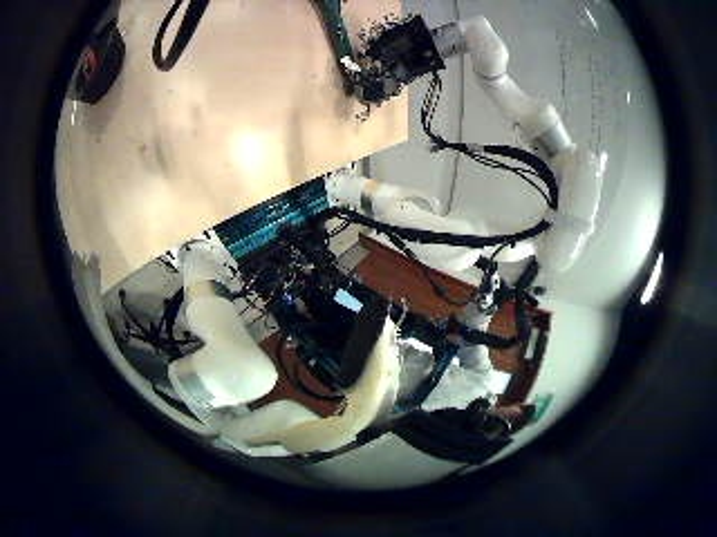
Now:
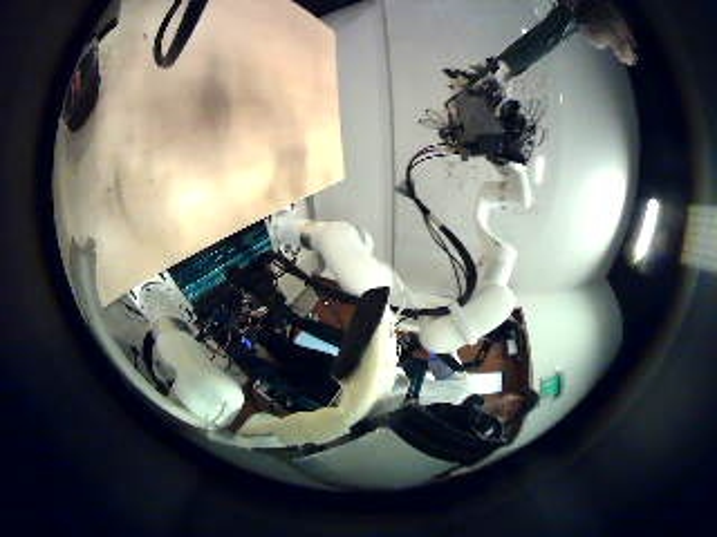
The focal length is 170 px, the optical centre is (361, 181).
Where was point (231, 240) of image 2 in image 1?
[287, 196]
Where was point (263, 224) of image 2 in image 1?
[321, 181]
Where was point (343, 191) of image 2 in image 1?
[402, 153]
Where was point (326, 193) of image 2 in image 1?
[387, 152]
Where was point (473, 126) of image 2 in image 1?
moved
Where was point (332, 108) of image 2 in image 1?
hidden
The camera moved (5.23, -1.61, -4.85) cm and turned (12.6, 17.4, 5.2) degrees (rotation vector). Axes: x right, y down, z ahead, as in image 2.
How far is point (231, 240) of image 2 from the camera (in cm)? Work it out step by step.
Same point in image 1: (287, 196)
Lens distortion: too large to triangulate
Estimated depth ≈ 37.9 cm
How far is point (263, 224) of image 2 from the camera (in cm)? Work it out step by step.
Same point in image 1: (321, 181)
Lens distortion: too large to triangulate
Estimated depth ≈ 47.0 cm
